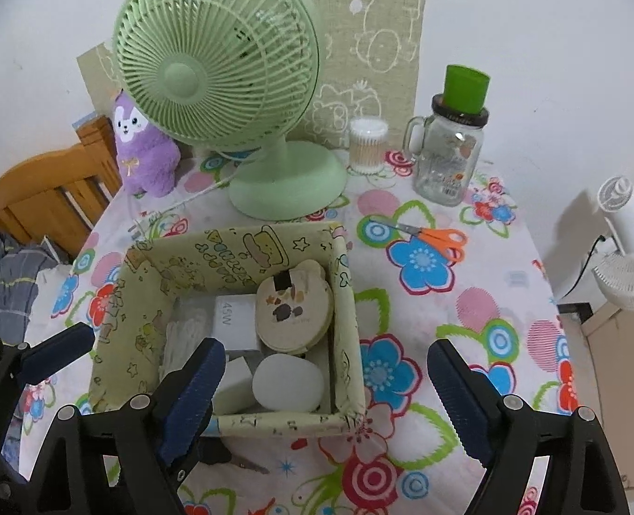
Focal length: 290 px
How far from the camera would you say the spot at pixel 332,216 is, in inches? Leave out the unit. 14
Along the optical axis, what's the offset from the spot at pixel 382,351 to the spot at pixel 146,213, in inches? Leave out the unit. 6
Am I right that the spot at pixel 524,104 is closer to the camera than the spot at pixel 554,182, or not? Yes.
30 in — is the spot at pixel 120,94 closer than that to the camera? Yes.
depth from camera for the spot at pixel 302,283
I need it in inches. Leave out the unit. 9
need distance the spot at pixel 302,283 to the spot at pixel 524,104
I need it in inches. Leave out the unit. 19
